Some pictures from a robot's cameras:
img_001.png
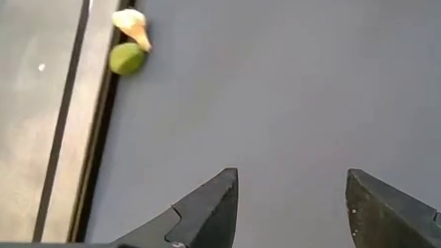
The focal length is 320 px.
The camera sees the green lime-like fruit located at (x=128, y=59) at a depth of 515 mm.
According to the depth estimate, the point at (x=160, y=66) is 517 mm from the camera.
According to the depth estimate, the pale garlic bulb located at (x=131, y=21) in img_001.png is 522 mm from the camera.
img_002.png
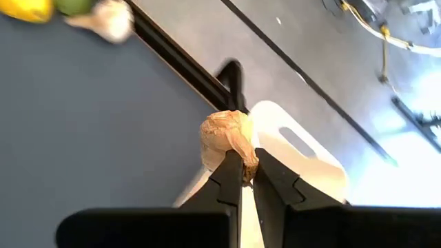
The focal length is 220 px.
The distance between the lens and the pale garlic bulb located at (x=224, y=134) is 116 mm.
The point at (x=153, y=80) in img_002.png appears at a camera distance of 292 mm.
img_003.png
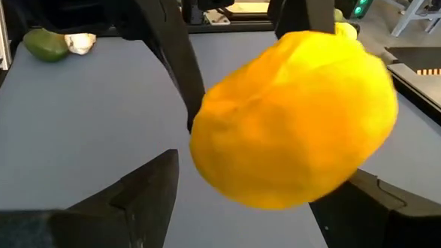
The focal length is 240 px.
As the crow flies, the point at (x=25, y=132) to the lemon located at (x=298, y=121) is 391 mm.
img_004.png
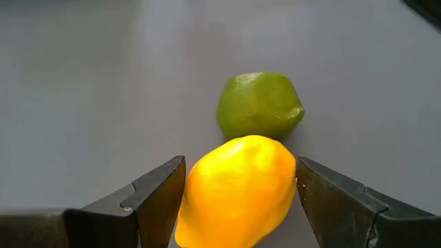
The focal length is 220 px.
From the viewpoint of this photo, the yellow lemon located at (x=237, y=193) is 87 mm away.
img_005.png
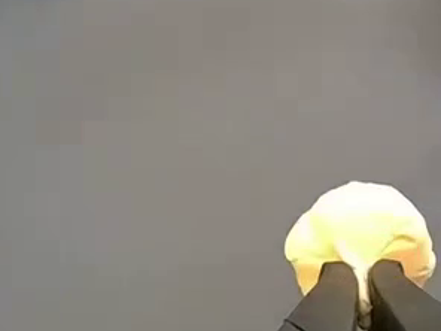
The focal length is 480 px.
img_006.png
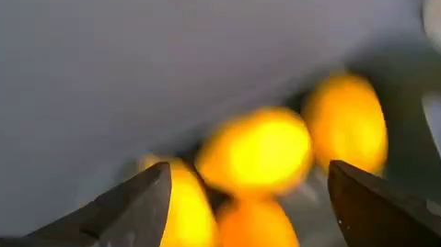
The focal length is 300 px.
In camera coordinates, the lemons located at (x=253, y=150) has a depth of 168 mm.
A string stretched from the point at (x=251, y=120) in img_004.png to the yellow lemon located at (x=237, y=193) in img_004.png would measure 45 mm.
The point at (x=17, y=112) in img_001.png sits 2046 mm from the camera.
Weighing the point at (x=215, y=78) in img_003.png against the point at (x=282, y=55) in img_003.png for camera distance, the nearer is the point at (x=282, y=55) in img_003.png.
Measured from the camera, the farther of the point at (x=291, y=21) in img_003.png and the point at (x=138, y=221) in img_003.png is the point at (x=291, y=21) in img_003.png.
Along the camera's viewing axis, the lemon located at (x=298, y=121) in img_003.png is 63 mm out.
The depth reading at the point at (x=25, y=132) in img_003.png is 326 mm.
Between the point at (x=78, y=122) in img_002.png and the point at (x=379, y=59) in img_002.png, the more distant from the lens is the point at (x=379, y=59) in img_002.png.
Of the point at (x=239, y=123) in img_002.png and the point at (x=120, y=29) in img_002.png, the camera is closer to the point at (x=239, y=123) in img_002.png.
